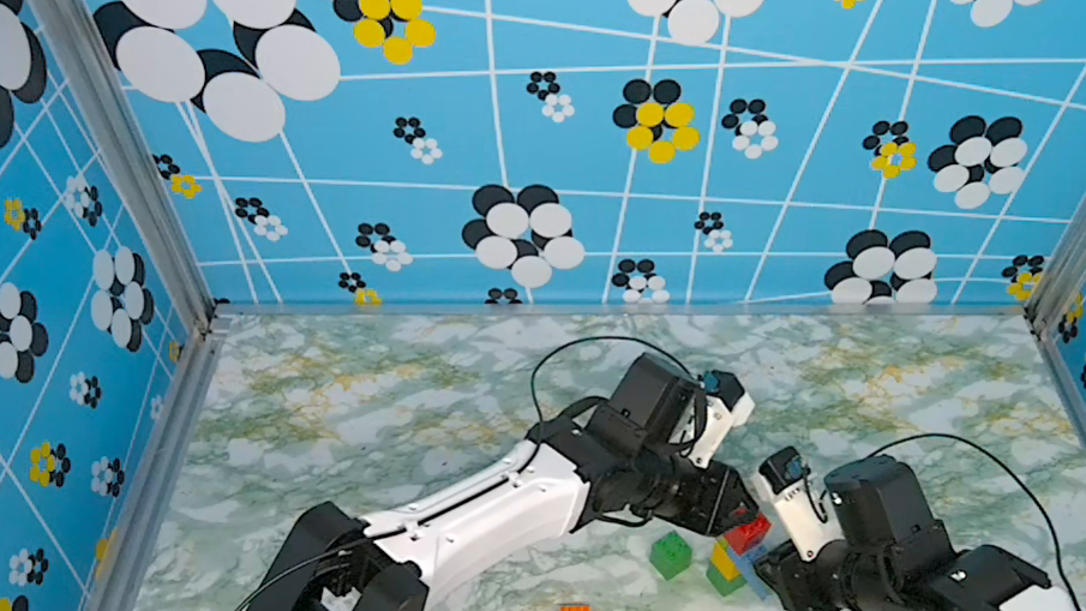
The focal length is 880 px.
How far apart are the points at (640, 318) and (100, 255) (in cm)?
67.7
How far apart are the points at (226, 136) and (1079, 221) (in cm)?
107.3
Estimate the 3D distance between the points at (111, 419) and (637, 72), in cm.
77.9
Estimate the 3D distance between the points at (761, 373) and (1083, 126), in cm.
47.1
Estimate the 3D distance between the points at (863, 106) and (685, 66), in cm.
21.8
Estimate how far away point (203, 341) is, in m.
1.232
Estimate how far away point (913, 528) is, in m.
0.652
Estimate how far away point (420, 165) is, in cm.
110.1
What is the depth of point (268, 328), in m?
1.216
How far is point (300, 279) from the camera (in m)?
1.236
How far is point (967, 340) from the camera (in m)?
1.194
